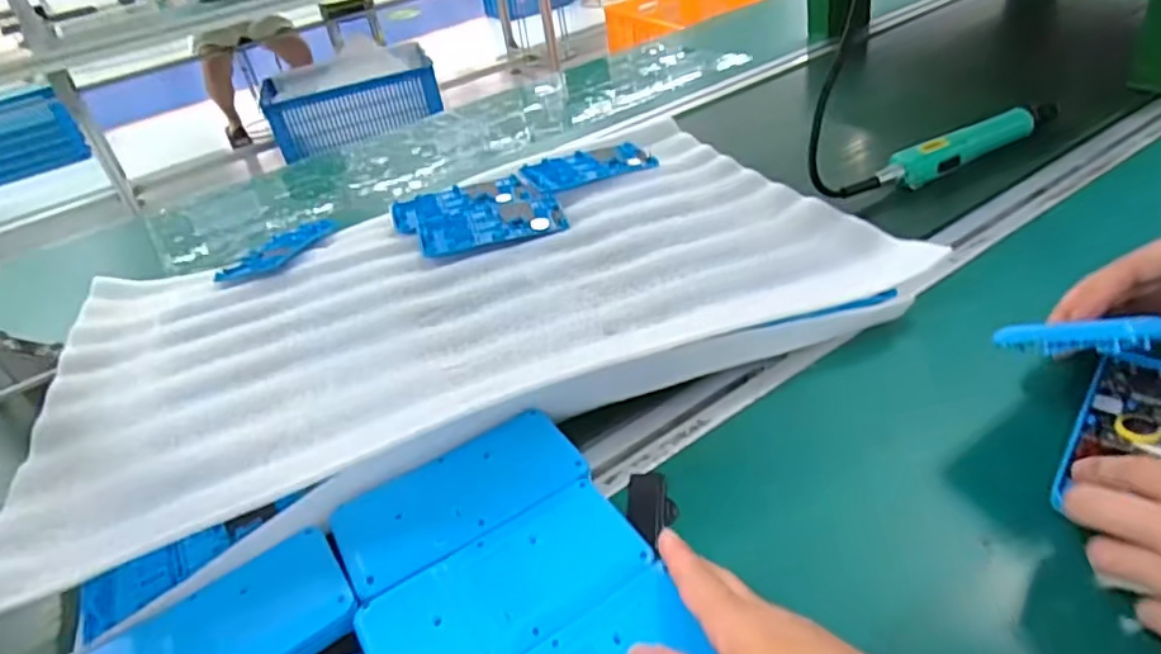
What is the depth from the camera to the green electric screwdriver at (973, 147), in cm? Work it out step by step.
Edge pixels: (881, 183), (1045, 105)
Real span across the view ≈ 17.6 cm
Span in pixels = √((1045 - 881)² + (183 - 105)²) = 182 px
Focal length ≈ 710 px
Distance from the camera = focal length × real span / span in pixels = 710 × 17.6 / 182 = 68.7 cm
